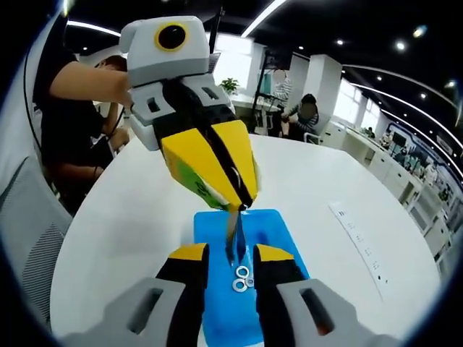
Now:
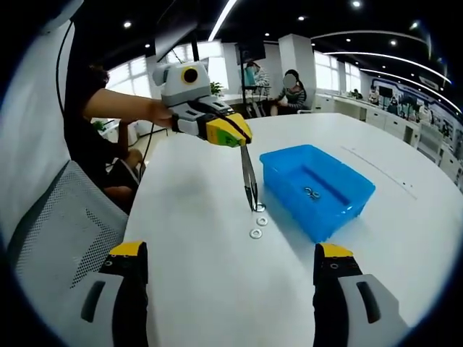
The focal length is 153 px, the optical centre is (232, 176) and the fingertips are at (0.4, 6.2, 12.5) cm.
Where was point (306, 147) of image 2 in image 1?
[272, 213]
